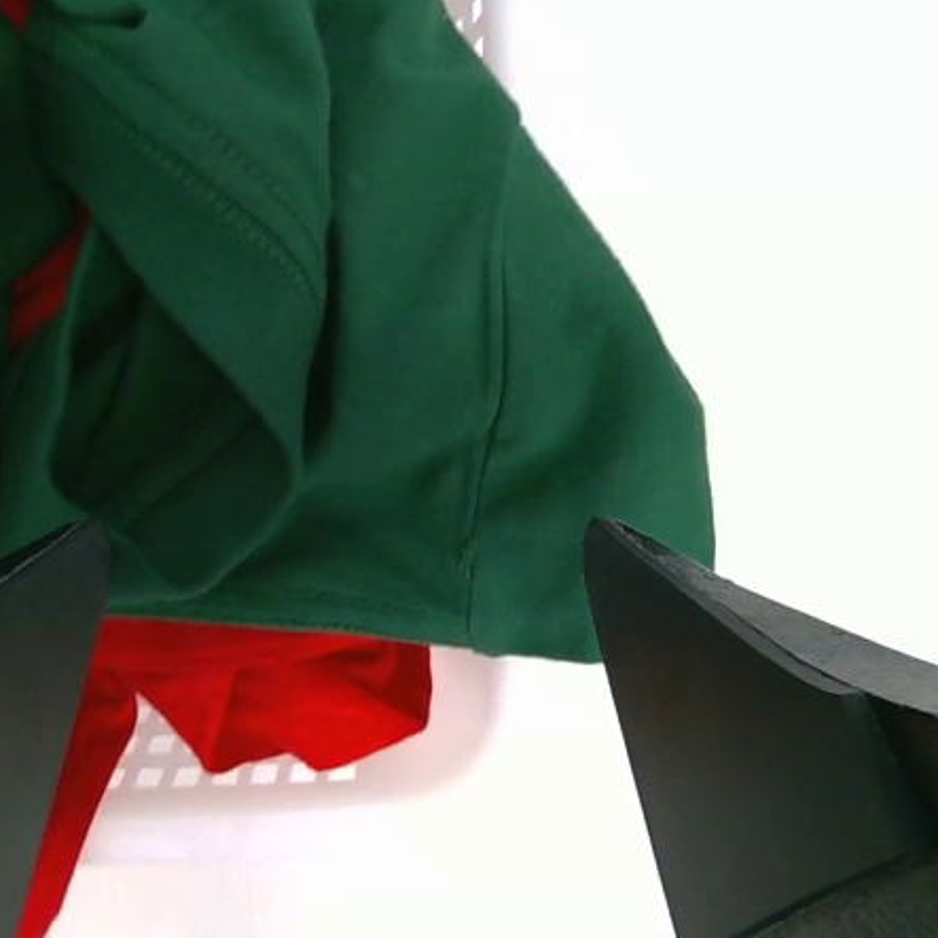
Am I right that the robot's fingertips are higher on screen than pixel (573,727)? Yes.
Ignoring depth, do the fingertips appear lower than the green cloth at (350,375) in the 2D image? Yes.
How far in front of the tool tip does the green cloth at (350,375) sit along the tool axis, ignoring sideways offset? Roughly 0.038 meters ahead of the tips.
